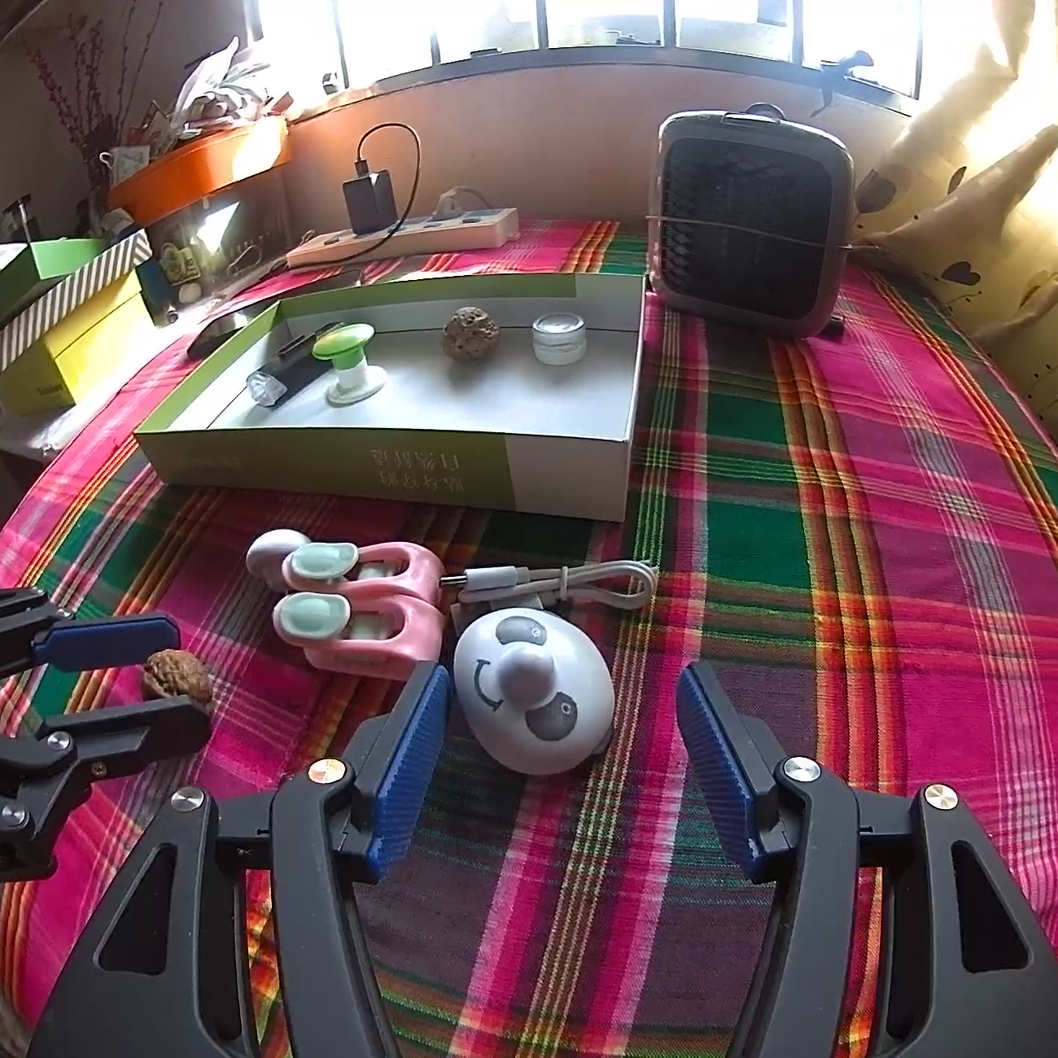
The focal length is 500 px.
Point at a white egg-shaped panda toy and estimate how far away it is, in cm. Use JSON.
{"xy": [532, 684], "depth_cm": 10.8}
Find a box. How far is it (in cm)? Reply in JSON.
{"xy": [420, 449], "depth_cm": 15.9}
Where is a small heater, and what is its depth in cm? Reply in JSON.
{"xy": [749, 218], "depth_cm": 21.2}
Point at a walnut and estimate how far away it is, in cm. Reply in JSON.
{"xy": [469, 336], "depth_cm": 22.8}
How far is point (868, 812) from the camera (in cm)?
6.4
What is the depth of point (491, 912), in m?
0.095
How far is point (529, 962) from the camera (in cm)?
8.7
